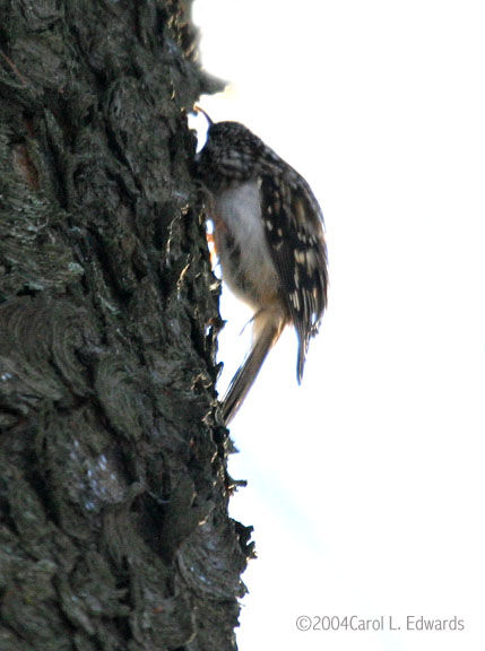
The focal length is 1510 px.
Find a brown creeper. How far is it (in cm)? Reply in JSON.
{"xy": [265, 243], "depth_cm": 60.4}
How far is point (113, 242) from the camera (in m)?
0.409
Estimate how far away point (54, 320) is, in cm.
37.8
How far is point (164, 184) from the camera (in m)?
0.444
